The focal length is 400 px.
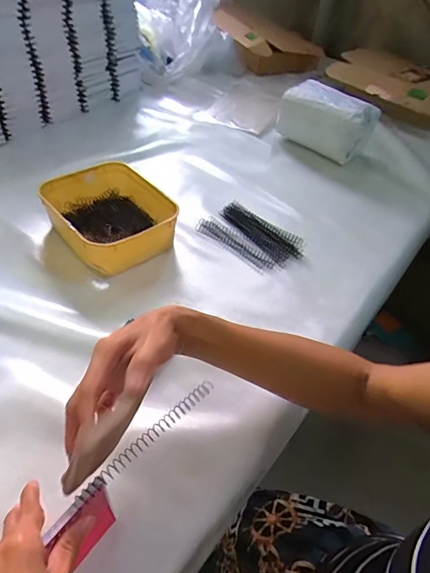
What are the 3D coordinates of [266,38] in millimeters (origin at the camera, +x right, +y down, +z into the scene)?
(151, -721, 1179)

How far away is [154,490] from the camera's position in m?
0.384

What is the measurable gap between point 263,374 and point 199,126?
29.01 inches

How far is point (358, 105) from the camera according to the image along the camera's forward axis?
0.846m

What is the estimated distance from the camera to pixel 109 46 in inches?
37.75

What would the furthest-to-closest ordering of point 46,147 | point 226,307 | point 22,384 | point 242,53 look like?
1. point 242,53
2. point 46,147
3. point 226,307
4. point 22,384

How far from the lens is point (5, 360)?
1.583 ft

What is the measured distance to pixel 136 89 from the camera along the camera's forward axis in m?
1.084

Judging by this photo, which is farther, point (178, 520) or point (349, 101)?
point (349, 101)

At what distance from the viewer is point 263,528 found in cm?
53.6

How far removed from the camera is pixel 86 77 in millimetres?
948

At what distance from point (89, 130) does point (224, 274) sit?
63.8 centimetres

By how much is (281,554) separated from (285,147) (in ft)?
2.601

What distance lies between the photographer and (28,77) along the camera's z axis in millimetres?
845

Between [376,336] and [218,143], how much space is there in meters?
1.117

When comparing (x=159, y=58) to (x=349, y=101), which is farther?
(x=159, y=58)

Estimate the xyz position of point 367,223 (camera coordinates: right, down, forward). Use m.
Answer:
(0.299, -0.124, 0.795)

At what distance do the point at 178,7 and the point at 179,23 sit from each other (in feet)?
0.224

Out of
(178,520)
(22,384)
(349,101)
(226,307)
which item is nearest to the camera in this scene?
(178,520)

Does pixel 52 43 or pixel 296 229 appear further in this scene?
pixel 52 43

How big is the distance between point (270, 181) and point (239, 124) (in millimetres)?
249

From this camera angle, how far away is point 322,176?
0.870m

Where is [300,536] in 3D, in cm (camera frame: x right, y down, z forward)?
(10.7, 31.1, 50.3)
